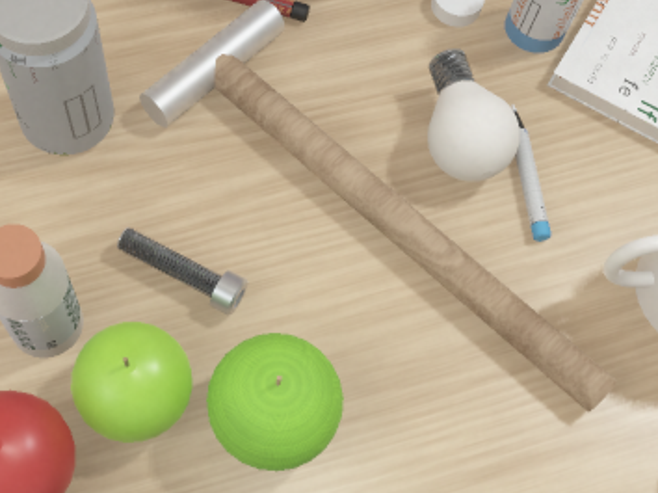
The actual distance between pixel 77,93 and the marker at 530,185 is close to 11 inches.
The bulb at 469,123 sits 23 inches from the camera.
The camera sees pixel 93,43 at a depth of 21 inches.
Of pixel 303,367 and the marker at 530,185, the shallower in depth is pixel 303,367.
